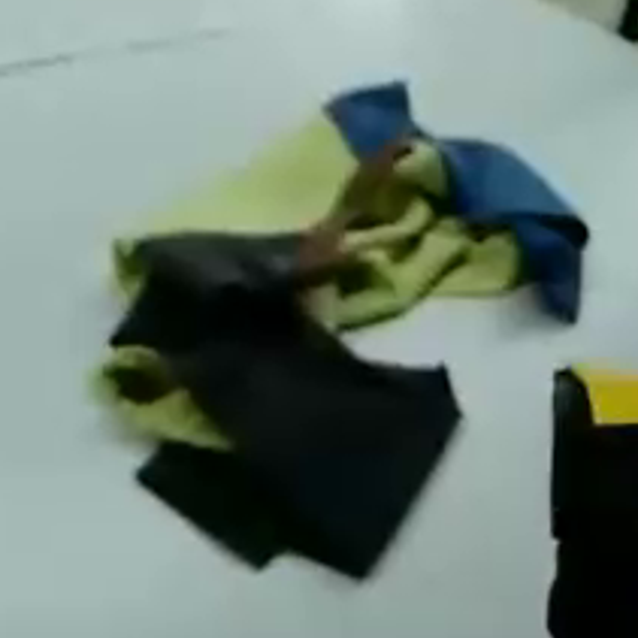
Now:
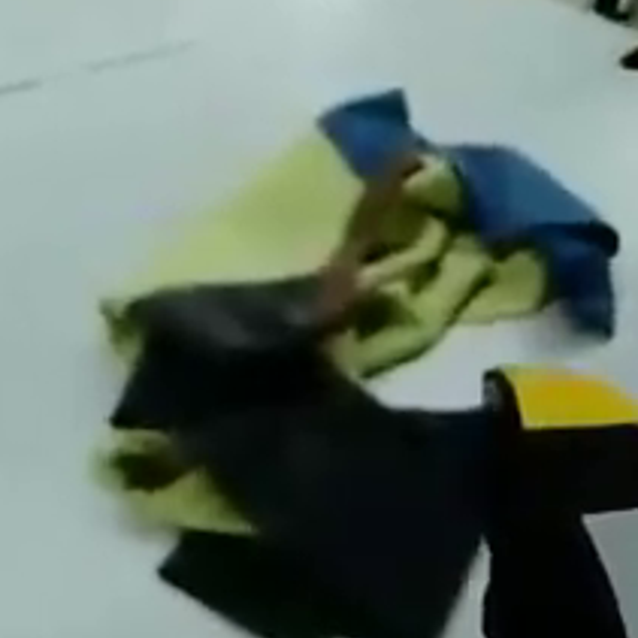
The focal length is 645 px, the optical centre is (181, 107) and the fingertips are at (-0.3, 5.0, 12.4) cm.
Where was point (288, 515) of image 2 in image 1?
[260, 437]
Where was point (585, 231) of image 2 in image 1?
[557, 222]
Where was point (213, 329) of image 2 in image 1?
[205, 270]
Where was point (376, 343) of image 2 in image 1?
[355, 302]
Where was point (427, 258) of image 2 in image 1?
[410, 233]
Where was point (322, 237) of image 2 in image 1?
[316, 204]
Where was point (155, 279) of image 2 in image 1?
[164, 225]
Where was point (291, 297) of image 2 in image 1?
[276, 250]
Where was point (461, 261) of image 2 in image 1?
[441, 239]
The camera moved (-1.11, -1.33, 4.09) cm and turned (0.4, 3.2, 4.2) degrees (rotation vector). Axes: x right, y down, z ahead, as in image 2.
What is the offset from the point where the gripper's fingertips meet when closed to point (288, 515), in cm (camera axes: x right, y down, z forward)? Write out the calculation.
Match in image 1: (260, 437)
Lens distortion: too large to triangulate
Depth: about 18.7 cm
Right of the camera: about 3.7 cm
Down from the camera: about 14.0 cm
From the fingertips = (right, down, depth) - fingertips = (3.7, 14.0, 18.7) - (-0.3, 5.0, 12.4) = (4.0, 9.0, 6.3) cm
Between the fingers? no
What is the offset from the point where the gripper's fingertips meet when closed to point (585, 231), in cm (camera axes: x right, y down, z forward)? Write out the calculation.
Match in image 1: (557, 222)
Lens distortion: too large to triangulate
Depth: about 28.1 cm
Right of the camera: about 20.9 cm
Down from the camera: about 6.4 cm
From the fingertips = (right, down, depth) - fingertips = (20.9, 6.4, 28.1) - (-0.3, 5.0, 12.4) = (21.2, 1.4, 15.7) cm
Between the fingers? no
